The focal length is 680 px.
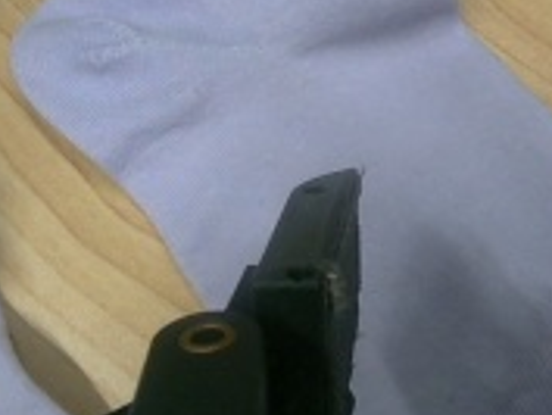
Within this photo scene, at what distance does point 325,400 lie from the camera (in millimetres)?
77

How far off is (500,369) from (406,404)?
0.062ft

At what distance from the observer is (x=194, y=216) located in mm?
144

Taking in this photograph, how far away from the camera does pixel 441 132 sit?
0.464 feet

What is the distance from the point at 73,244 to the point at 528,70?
10.4 cm

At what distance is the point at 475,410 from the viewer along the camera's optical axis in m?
0.12

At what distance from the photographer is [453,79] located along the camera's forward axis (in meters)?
0.14

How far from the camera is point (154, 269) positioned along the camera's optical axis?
0.468 ft

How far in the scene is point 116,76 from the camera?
15.2 centimetres

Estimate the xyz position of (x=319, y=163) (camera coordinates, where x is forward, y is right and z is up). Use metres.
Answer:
(0.144, 0.010, 0.009)

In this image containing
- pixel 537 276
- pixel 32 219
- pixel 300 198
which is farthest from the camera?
pixel 32 219

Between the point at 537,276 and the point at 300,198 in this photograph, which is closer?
the point at 300,198

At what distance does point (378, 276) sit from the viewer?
134mm

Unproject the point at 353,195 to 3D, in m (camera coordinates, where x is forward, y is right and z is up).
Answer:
(0.095, 0.011, 0.002)

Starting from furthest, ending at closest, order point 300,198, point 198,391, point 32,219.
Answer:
point 32,219 > point 300,198 > point 198,391

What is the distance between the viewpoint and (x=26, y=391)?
12.7cm

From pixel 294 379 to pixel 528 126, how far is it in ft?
0.29

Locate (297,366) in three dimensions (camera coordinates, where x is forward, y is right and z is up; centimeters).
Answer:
(7.7, 0.3, -1.8)

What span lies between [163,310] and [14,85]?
0.213ft

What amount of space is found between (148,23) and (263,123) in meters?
0.04

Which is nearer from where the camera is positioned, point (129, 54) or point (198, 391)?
point (198, 391)

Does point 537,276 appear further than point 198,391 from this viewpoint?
Yes

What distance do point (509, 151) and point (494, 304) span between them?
1.30 inches
